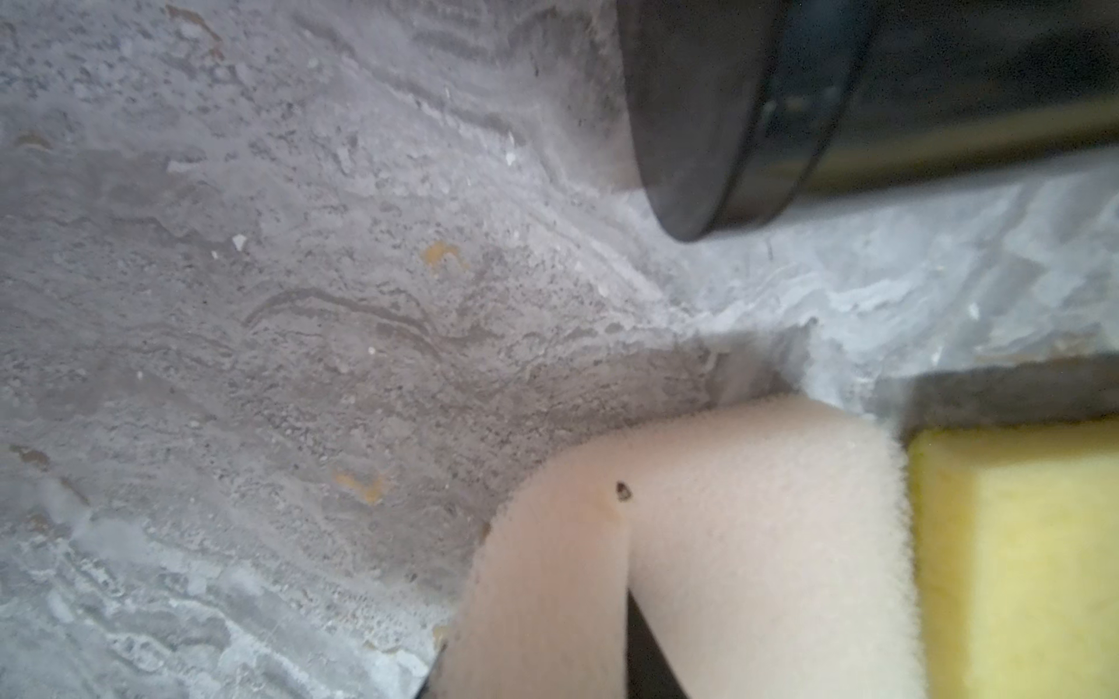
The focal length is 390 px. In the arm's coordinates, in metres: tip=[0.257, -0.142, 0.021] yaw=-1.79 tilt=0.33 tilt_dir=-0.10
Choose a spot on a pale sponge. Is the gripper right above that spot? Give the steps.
Pale sponge: pixel (1012, 518)
Where the gripper would land: (551, 553)
Error right in the image ≈ 0.091 m
Error up in the image ≈ 0.023 m
Image right, in the arm's axes = (cos(yaw), sin(yaw)) = (cos(-1.79), sin(-1.79)) = (-0.217, -0.976)
Image up, in the arm's axes = (-sin(yaw), cos(yaw)) = (0.976, -0.217)
Move = error right * image right + error up * image up = 0.091 * (-0.217, -0.976) + 0.023 * (0.976, -0.217) = (0.003, -0.094) m
Goal = tip + move = (0.257, -0.142) + (0.003, -0.094) = (0.260, -0.236) m
Distance to move = sqrt(0.003^2 + (-0.094)^2) = 0.094 m
Lined up (within 0.02 m)? 0.094 >= 0.02, so no
